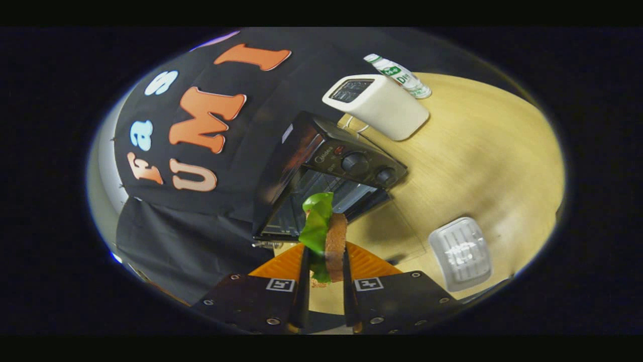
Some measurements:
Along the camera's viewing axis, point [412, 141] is 10.7 in out.
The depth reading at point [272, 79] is 17.1 in.
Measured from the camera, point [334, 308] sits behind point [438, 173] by 3.3 in.
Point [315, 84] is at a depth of 19.4 in.
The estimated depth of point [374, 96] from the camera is 8.6 in.
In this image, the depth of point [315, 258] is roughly 5.0 in.
